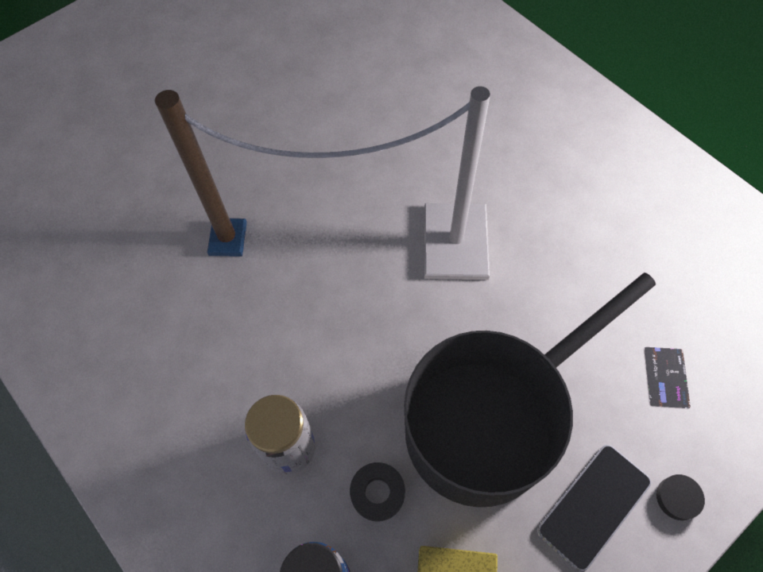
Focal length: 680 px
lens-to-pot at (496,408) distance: 36.0in.
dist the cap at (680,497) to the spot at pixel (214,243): 28.8in.
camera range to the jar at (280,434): 30.7in.
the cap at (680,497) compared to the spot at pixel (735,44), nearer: The cap at (680,497).
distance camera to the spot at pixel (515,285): 39.4in.
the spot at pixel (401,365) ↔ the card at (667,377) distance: 14.4in.
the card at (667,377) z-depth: 36.7in.
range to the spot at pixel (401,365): 37.3in.
